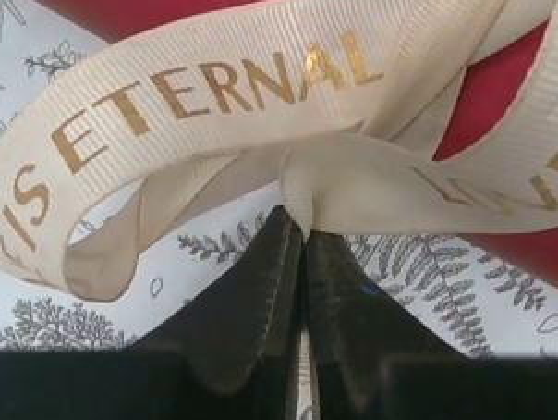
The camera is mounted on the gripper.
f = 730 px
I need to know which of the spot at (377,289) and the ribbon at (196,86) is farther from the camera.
the ribbon at (196,86)
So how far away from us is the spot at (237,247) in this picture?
approximately 4.7 inches
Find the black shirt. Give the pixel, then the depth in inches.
can't see any black shirt
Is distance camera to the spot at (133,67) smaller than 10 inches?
yes
